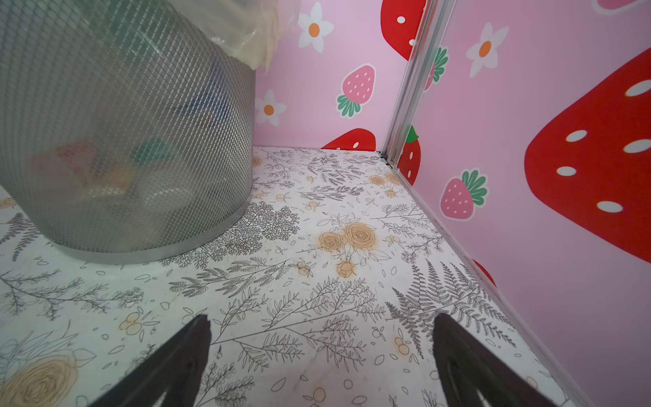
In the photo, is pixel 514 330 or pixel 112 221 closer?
pixel 112 221

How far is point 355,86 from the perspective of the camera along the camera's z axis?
17.77 inches

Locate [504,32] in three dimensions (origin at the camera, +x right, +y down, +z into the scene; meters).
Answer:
(0.233, -0.199, 0.291)

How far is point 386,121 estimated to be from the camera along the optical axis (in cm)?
50.7

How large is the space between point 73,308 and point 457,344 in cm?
26.6

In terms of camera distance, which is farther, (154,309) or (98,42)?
(154,309)

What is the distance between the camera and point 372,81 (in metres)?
0.452

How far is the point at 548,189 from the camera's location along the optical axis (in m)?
0.247

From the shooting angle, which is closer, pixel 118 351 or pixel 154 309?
pixel 118 351

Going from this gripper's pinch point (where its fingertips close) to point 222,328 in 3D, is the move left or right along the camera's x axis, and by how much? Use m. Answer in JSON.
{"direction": "left", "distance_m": 0.080}

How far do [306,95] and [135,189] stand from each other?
34.2 cm

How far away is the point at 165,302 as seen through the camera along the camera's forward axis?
0.194 metres

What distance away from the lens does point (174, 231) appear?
0.210 metres

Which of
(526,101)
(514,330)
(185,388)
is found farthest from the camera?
(526,101)

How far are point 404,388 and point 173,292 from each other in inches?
8.03

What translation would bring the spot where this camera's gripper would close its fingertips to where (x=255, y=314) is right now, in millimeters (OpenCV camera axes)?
(-57, 43, 104)

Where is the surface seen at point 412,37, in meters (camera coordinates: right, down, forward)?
(0.167, -0.279, 0.421)

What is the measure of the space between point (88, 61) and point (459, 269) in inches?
14.13

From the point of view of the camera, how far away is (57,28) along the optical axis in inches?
4.51

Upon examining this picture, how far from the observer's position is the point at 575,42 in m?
0.224

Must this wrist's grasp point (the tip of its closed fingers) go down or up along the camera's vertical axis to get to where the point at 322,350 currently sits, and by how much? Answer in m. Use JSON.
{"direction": "down", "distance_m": 0.064}

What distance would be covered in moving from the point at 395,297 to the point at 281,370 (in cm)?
12.3

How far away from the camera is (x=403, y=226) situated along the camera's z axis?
0.318 meters

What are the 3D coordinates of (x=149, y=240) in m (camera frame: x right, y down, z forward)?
(-0.154, 0.035, 0.204)

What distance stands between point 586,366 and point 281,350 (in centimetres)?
26.9

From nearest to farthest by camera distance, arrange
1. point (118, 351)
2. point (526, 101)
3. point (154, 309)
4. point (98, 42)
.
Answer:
1. point (98, 42)
2. point (118, 351)
3. point (154, 309)
4. point (526, 101)

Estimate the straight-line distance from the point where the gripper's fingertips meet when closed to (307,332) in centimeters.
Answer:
11.3
